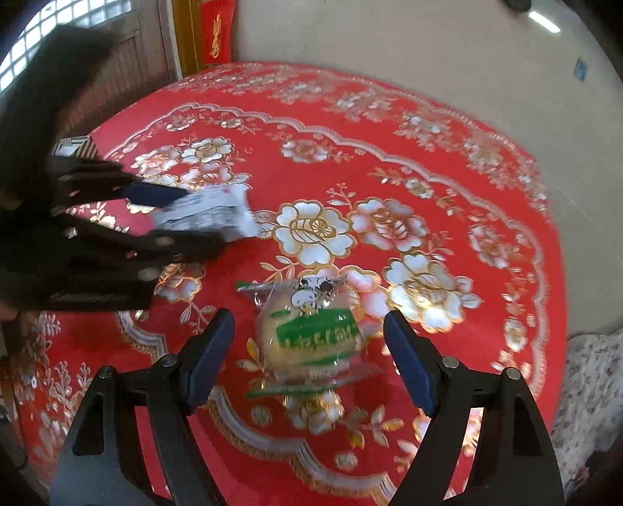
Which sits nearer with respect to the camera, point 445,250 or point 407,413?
point 407,413

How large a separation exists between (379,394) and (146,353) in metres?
0.141

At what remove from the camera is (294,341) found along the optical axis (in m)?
0.107

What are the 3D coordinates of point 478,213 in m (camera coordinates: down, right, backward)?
(-0.040, 0.166, -0.189)

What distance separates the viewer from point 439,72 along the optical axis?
0.327 m

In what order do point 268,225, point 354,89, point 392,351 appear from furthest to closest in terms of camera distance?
point 354,89, point 268,225, point 392,351

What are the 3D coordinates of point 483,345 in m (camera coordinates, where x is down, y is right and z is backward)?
(0.061, 0.119, -0.122)

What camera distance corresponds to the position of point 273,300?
0.118 metres

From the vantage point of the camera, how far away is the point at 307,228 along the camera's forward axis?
171 millimetres

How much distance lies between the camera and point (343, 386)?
0.375ft

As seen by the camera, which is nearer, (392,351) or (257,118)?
(392,351)

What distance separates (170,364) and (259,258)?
9.6 cm

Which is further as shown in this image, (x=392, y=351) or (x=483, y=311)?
(x=483, y=311)

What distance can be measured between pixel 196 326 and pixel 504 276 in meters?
0.235

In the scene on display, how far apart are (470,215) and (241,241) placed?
203 millimetres

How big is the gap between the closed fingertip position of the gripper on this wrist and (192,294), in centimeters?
7.7

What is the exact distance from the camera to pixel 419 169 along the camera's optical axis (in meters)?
0.219

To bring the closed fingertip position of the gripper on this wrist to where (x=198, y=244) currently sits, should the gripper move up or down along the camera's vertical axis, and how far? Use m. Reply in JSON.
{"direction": "up", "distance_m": 0.042}

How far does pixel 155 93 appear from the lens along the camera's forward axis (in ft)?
1.284

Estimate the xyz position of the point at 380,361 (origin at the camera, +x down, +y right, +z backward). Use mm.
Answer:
(60, 41, -122)

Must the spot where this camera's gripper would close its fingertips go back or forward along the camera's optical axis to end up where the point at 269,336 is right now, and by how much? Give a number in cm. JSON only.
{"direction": "back", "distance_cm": 2.0}

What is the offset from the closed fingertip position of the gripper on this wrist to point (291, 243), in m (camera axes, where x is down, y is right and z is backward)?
(-0.044, -0.013, -0.034)

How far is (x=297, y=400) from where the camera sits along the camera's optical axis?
0.361 ft

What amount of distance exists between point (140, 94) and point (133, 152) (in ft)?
1.861

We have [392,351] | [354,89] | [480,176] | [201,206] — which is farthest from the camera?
[354,89]

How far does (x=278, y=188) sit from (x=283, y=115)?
149mm

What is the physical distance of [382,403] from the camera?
10.8 cm
